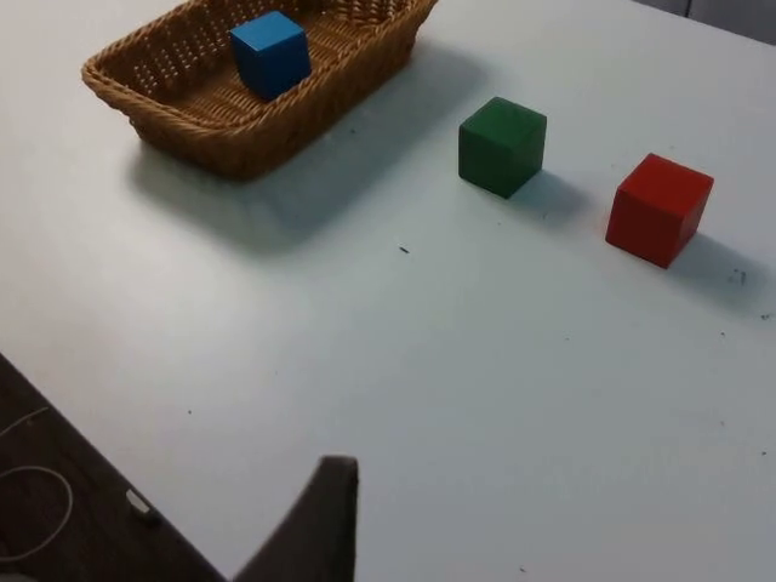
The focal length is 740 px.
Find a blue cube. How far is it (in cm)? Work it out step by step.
Pixel: (270, 51)
Edge pixels: (237, 70), (306, 40)
Size in the image = √((306 - 237)² + (70 - 40)²) = 75 px
Physical size ≈ 7.1 cm
Distance from the camera = focal length × physical size / size in the image = 740 × 7.1 / 75 = 70.1 cm
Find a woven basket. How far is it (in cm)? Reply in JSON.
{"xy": [167, 75], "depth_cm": 69.3}
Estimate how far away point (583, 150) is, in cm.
63.2
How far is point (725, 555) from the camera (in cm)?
40.2
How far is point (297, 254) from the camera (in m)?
0.571
